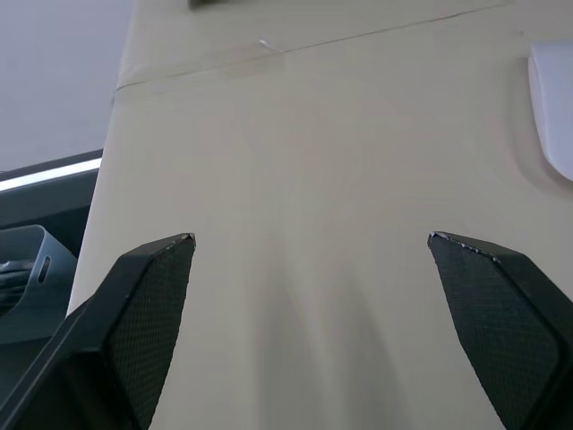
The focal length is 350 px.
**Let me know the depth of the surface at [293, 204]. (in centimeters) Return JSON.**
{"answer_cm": 19.7}

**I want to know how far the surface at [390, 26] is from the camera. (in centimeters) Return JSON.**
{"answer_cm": 29.1}

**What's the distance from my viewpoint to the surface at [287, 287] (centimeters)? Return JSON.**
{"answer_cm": 16.7}

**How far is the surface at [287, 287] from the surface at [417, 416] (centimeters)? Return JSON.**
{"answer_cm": 7.4}

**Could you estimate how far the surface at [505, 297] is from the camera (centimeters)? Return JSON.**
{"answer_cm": 6.8}

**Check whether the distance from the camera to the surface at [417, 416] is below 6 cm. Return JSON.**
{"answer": false}

